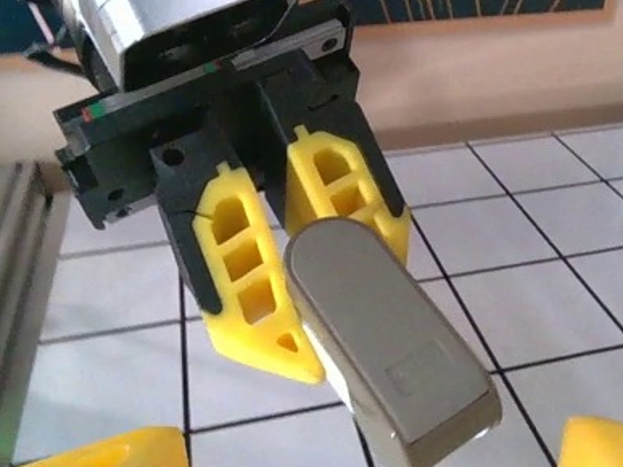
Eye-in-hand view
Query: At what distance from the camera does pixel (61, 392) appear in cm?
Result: 41.6 centimeters.
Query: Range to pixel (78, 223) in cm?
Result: 57.2 centimeters.
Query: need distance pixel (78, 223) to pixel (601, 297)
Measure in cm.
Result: 43.9 centimeters.
